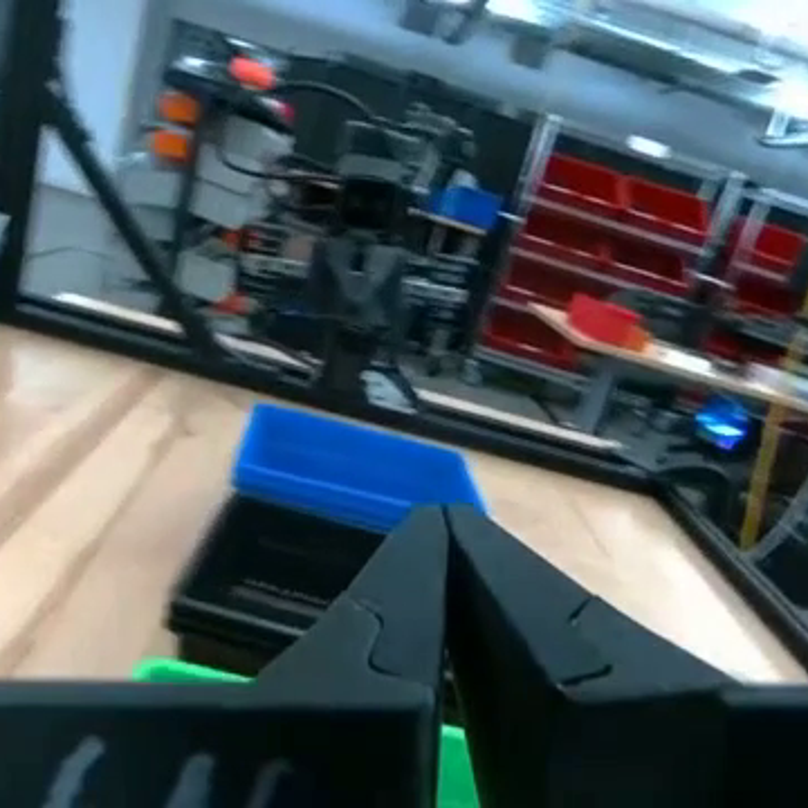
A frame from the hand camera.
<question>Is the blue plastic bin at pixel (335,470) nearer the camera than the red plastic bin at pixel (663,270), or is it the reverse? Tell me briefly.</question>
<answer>the blue plastic bin</answer>
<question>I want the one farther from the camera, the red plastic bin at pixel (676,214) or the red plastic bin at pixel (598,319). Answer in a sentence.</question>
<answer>The red plastic bin at pixel (676,214) is farther.</answer>
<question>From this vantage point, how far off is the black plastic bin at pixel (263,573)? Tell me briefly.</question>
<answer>Roughly 37.9 centimeters.</answer>
